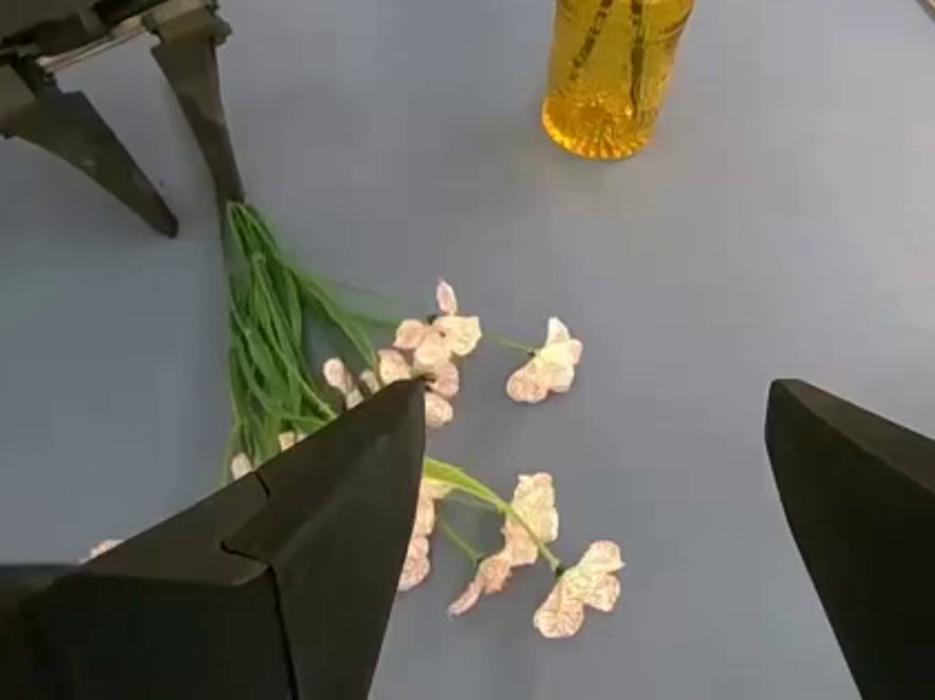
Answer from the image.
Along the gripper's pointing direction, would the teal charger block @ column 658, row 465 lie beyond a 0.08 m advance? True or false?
I don't see any teal charger block in this image.

How far should you strafe to line up with the blossoms @ column 548, row 364? Report lengths in metres.
Left: 0.009 m

